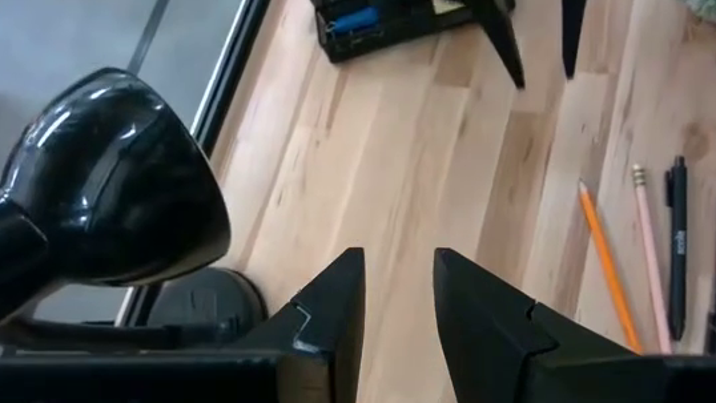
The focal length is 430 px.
the point at (197, 52) depth estimate	1734 millimetres
the point at (305, 238) camera distance	438 millimetres
the point at (357, 190) depth	434 millimetres
measured depth of the point at (635, 95)	371 millimetres
depth of the point at (47, 236)	204 millimetres
the point at (221, 97) depth from viewpoint	510 millimetres
the point at (604, 291) distance to camera	339 millimetres
